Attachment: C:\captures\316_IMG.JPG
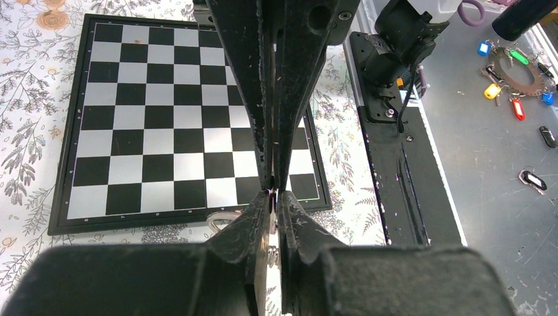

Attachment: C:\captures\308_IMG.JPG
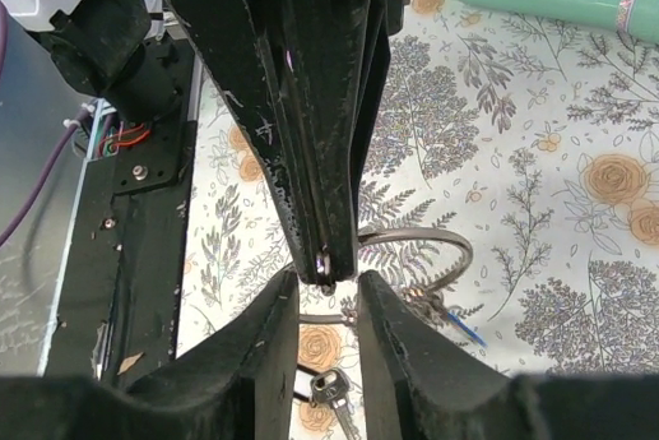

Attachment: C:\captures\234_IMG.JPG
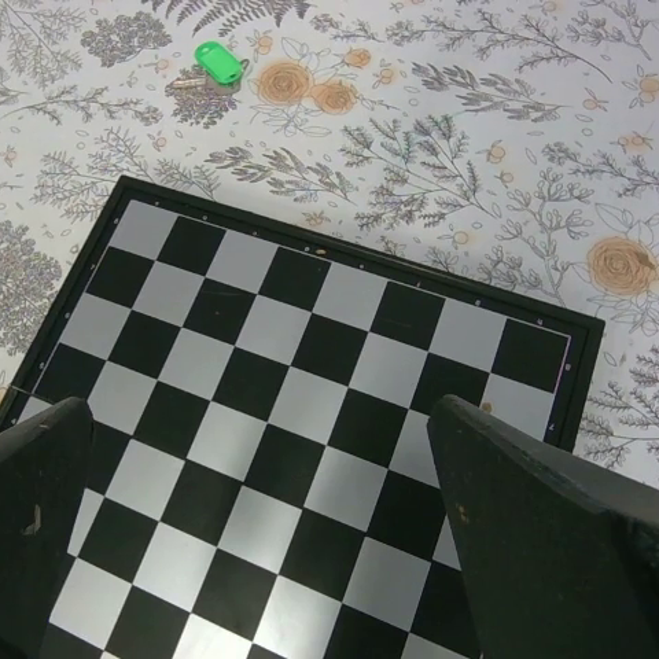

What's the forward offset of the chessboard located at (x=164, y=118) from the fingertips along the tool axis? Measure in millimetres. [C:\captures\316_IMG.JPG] Around 195 mm
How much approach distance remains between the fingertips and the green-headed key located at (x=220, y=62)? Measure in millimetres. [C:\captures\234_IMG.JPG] Around 361 mm
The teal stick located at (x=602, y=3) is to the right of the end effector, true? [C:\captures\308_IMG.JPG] Yes
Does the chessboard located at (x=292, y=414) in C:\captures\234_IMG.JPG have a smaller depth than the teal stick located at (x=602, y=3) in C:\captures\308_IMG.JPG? Yes
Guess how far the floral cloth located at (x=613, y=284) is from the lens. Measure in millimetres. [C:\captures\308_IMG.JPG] Around 343 mm
